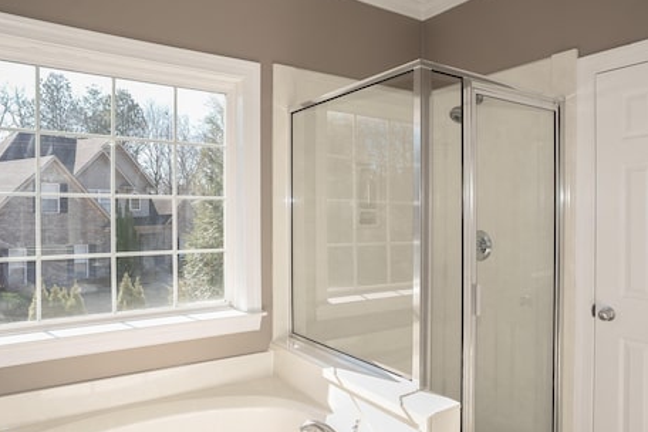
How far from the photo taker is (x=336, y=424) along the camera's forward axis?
1900 mm

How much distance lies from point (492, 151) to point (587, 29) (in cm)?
78

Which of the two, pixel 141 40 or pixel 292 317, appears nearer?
pixel 141 40

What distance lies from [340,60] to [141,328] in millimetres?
1730

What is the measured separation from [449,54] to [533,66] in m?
0.59

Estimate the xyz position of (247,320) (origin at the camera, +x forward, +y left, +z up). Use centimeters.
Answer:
(232, 37, -51)

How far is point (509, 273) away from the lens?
2.06m

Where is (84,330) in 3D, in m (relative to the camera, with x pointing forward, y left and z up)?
(1.99, 0.99, -0.48)

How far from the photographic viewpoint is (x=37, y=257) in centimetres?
194

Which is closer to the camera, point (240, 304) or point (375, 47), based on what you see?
point (240, 304)

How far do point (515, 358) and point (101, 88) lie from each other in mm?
2186

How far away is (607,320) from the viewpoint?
2.06 metres

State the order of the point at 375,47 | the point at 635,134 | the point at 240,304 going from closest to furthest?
the point at 635,134 < the point at 240,304 < the point at 375,47

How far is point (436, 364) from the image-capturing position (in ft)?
6.00

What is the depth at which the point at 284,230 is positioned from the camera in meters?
2.46

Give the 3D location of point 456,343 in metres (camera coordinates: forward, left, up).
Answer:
(1.87, -0.53, -0.51)

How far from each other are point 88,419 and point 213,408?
1.56 ft

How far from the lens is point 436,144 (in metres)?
1.80

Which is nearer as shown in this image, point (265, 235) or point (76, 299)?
point (76, 299)

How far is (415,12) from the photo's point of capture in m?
2.94

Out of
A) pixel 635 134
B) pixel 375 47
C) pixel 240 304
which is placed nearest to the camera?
pixel 635 134

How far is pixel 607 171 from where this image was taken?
6.72 feet

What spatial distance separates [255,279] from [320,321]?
0.39 m
